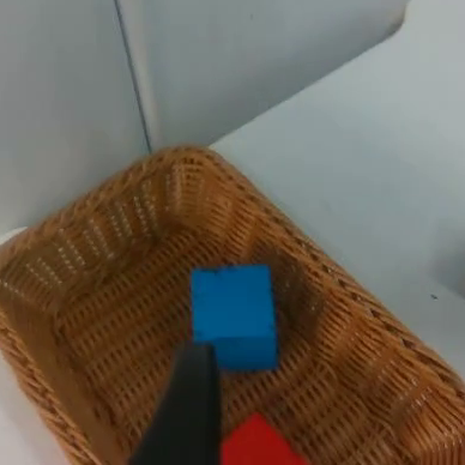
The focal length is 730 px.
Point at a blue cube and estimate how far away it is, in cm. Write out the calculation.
Pixel: (234, 314)
Edges: (231, 267), (237, 371)
Size in the image = √((237 − 231)² + (371 − 267)²) = 104 px
Physical size ≈ 6.8 cm
Depth = focal length × physical size / size in the image = 730 × 6.8 / 104 = 47.7 cm
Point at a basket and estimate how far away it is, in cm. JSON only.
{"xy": [68, 287], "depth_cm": 52.9}
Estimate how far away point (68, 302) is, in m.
0.527
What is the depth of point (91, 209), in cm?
51.2
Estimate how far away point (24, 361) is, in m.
0.449
